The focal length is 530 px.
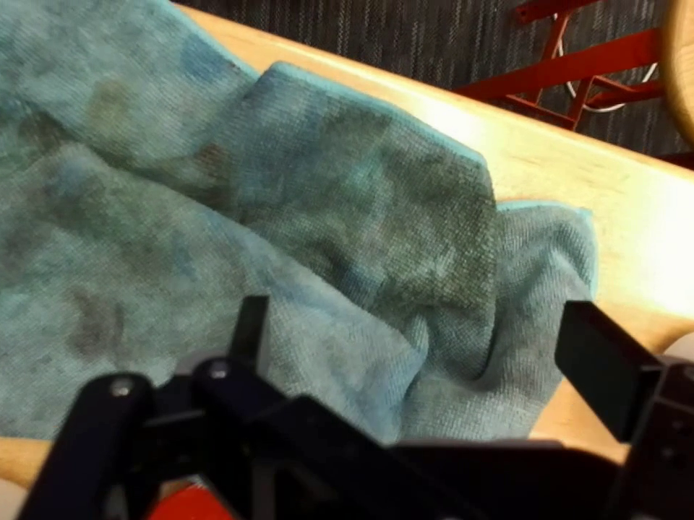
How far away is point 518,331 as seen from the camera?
0.253 m

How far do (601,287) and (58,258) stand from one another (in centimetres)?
26.5

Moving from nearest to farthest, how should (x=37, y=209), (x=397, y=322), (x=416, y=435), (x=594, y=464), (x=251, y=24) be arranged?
(x=594, y=464) → (x=37, y=209) → (x=416, y=435) → (x=397, y=322) → (x=251, y=24)

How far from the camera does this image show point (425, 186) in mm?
233

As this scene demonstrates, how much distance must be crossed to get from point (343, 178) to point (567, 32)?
1.227 metres

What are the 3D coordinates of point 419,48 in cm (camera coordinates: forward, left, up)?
(116.6, -15.7, 46.1)

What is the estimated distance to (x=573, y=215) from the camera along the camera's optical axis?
0.272 meters

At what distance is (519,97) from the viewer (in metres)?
1.156

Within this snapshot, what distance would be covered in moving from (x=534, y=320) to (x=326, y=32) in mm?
1008

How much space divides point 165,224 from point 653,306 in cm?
25.6

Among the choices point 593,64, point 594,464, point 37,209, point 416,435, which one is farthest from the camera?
point 593,64

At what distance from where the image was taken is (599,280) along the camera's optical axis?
0.942ft

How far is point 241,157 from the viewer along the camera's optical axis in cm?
21.6

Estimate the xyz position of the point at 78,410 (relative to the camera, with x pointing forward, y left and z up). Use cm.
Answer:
(9.6, 5.0, -2.8)

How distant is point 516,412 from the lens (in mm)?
240

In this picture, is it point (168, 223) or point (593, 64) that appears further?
point (593, 64)

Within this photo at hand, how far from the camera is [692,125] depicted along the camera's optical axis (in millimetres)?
640

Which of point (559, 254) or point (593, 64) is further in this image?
point (593, 64)

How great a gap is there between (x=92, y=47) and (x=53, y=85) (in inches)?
0.91

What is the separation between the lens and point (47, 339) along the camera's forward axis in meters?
0.228

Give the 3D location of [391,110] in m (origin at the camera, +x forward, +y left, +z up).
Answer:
(0.220, -0.018, 0.062)

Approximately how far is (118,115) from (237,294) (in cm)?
9.5
